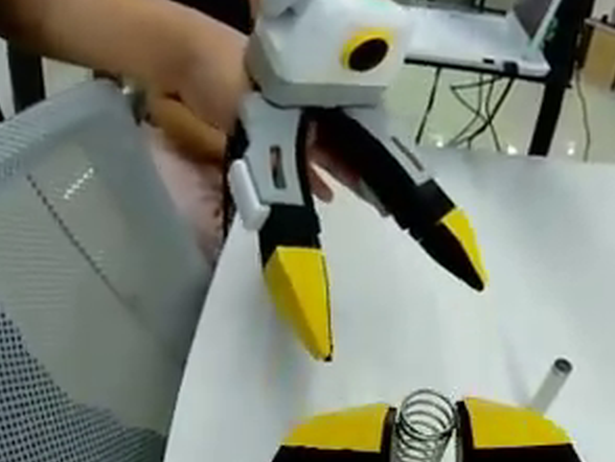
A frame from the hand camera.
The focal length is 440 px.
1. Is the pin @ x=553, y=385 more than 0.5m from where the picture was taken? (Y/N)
N
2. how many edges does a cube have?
12
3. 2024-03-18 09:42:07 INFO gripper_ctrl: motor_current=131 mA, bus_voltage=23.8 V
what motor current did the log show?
131 mA
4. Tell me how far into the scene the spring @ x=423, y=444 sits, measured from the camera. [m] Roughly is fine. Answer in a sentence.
The camera is separated from the spring @ x=423, y=444 by 0.11m.
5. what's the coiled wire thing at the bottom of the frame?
a metal spring
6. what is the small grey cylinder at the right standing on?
the white table
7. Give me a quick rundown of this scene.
An indoor workspace with a white table and a grey mesh chair on the left. Someone's arm reaches in with a grey and black gripper that has yellow tips, while a second pair of yellow and black jaws is at the bottom edge with a coil between them. There are loose cables and what looks like a laptop in the background.
